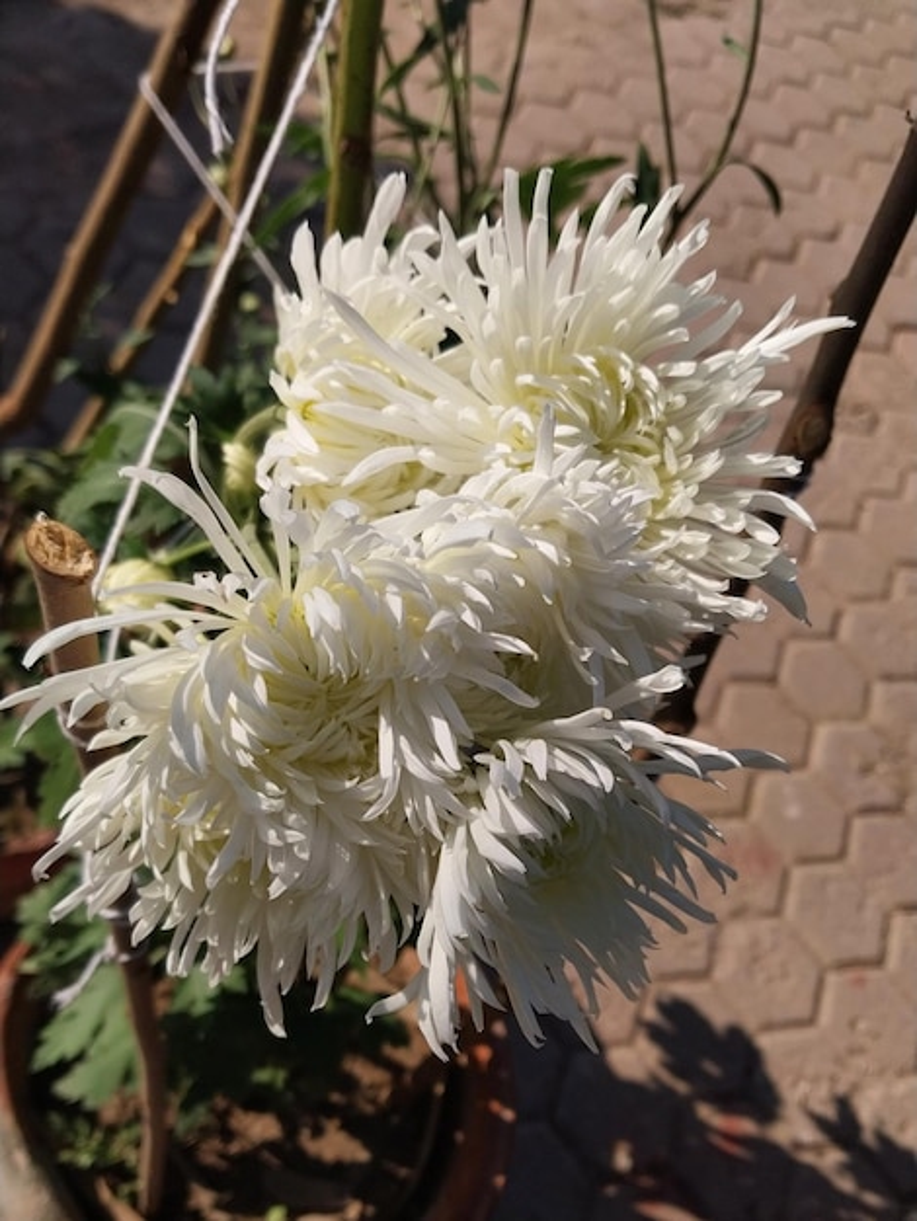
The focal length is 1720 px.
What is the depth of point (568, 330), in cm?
45.7
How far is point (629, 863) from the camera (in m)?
0.463
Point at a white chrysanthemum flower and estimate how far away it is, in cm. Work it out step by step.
Position in the image: (279, 748)
Edges: (178, 970), (373, 533)
Apparent size = √((373 − 178)² + (970 − 533)²) = 479 px
Actual size ≈ 12.0 cm
Distance = focal length × actual size ÷ apparent size = 1720 × 12.0 ÷ 479 = 43.1 cm
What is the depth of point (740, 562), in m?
0.453
